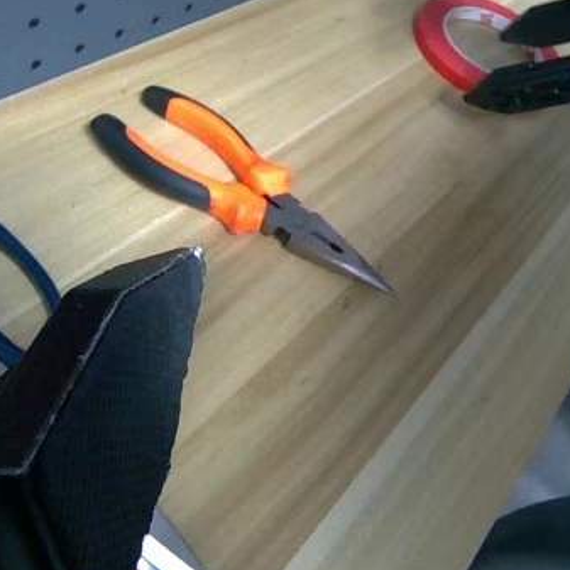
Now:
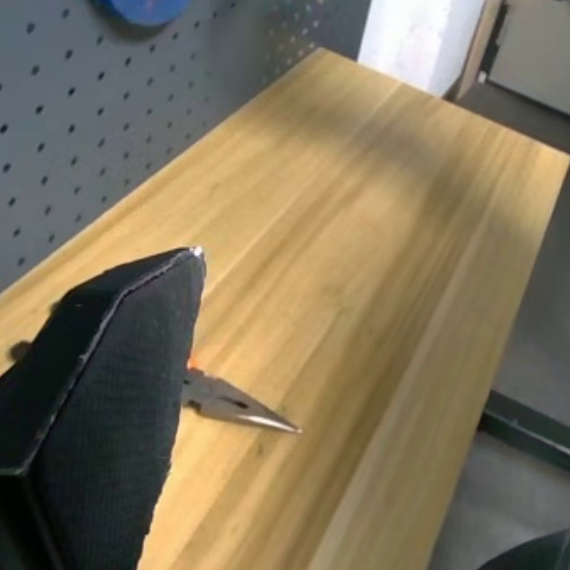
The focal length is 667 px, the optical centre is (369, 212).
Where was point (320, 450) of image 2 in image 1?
[414, 323]
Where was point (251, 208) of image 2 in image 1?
[376, 52]
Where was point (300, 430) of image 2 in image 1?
[395, 294]
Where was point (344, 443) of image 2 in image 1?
[441, 323]
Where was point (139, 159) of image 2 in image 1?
out of view
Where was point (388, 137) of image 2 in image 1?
hidden
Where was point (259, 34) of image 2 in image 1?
out of view
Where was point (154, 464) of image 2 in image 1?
on the gripper
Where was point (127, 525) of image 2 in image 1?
on the gripper
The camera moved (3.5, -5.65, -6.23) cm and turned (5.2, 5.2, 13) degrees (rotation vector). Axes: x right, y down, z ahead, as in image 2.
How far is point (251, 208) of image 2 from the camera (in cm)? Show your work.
Match in image 1: (376, 52)
Lens distortion: small
Without the rotation = (376, 52) rotated by (-5.2, -5.2, -13) degrees = (287, 123)
Disparity in y = 123 - 208 = -85 px
Pixels from centre = 123 - 212 = -89 px
Depth = (focal length × move down - pixels from centre × move ahead) / disparity = (667 × (-5.65) - (-89) × (-6.23)) / (-85) = (-3768.55 - 554.47) / (-85) = -4323.02 / (-85) = 50.9 cm
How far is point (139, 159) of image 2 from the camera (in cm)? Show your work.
Match in image 1: out of view, so can't triangulate
Estimated depth ≈ 47.2 cm
